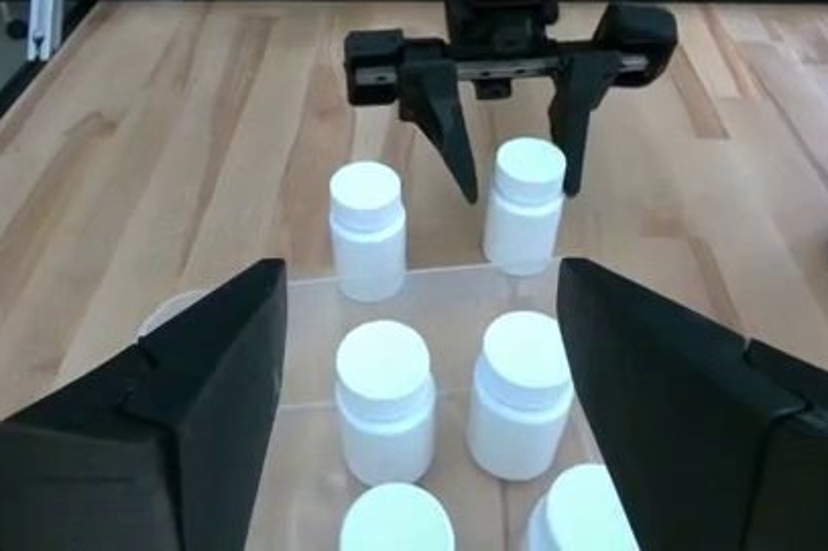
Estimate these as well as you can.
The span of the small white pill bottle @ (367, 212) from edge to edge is 3.8 centimeters.
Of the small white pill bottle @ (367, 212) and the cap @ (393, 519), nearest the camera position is the cap.
